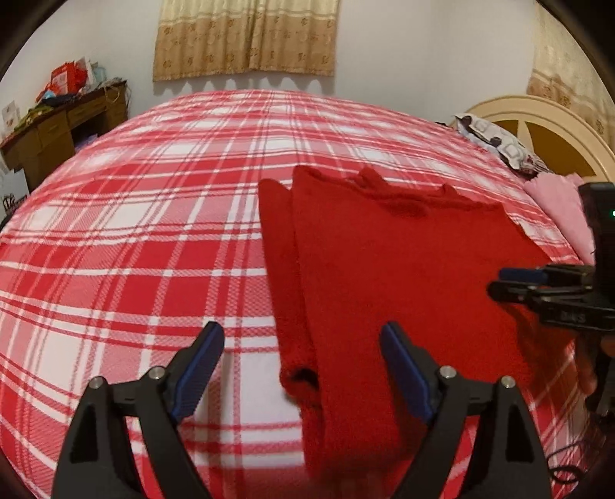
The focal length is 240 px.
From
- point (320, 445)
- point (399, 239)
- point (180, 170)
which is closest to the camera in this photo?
point (320, 445)

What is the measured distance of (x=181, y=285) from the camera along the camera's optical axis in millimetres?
152

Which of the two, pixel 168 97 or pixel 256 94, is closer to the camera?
pixel 256 94

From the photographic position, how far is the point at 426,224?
0.718 feet

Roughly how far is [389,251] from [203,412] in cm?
16.5

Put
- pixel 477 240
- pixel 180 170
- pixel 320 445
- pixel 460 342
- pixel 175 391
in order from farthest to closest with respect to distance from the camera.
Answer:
pixel 180 170 → pixel 477 240 → pixel 460 342 → pixel 320 445 → pixel 175 391

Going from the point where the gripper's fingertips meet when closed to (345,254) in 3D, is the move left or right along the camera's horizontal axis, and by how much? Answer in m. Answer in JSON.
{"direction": "right", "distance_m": 0.030}

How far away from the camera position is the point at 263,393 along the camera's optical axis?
0.11 m

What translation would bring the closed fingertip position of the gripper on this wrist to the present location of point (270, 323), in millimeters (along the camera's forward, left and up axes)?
(12, 19, -4)

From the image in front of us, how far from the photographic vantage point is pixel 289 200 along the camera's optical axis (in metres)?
0.19

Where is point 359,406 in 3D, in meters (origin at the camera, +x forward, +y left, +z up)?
(0.090, -0.027, -0.066)

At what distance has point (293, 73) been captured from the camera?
57.17 inches

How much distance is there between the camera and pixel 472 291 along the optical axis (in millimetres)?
157

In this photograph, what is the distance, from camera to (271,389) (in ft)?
0.37

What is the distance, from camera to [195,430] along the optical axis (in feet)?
0.29

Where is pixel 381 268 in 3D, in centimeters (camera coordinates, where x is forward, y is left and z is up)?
(15.5, -5.6, -0.4)

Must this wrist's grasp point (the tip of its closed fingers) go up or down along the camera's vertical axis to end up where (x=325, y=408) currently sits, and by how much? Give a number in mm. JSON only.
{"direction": "down", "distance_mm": 30}

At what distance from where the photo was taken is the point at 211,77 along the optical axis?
4.541 ft

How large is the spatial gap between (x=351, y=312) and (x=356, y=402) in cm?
4.9

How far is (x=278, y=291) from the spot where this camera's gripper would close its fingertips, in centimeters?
2.2

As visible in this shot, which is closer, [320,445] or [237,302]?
[320,445]

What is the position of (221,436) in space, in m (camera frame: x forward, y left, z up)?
(0.090, 0.040, -0.089)

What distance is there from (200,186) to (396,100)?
2.17 metres

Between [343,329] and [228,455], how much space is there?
0.09 m

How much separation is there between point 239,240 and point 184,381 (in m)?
0.14

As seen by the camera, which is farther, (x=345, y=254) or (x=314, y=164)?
(x=314, y=164)

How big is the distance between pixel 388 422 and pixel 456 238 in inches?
8.03
